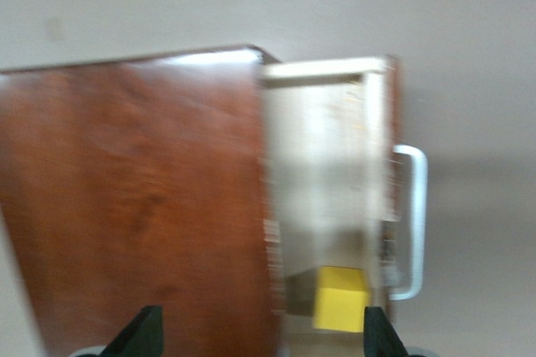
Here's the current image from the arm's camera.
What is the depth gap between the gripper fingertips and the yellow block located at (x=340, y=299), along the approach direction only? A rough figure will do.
Approximately 17 centimetres.
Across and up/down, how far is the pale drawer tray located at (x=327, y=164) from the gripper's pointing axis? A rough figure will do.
5 centimetres right; 7 centimetres up.
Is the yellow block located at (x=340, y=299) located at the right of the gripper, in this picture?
Yes.
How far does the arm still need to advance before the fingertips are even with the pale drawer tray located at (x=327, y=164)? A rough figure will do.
Approximately 19 centimetres.
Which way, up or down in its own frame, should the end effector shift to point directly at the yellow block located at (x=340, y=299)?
Down.
